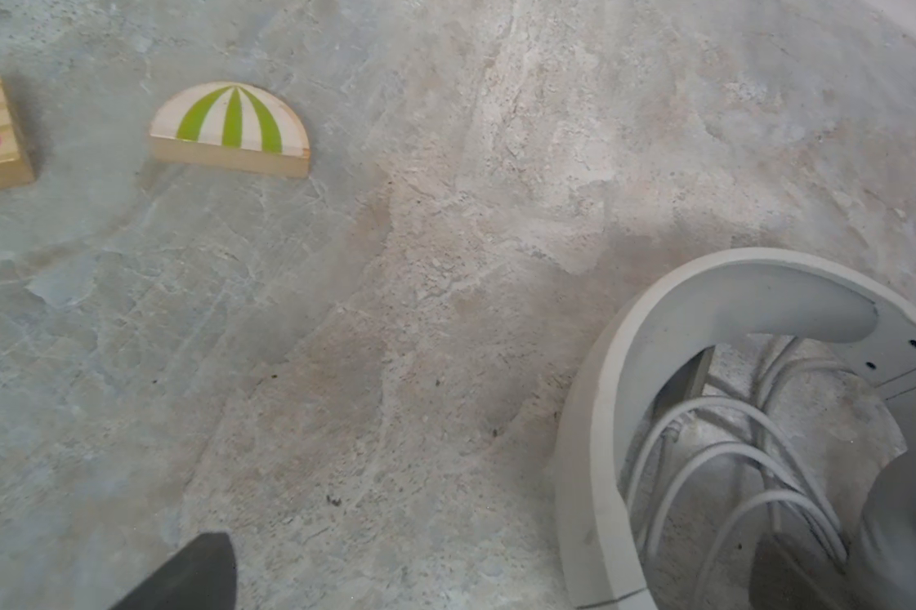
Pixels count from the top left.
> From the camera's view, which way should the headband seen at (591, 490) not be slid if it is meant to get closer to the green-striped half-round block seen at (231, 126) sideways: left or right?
Right.
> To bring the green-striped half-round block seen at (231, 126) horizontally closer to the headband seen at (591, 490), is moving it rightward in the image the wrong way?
No.
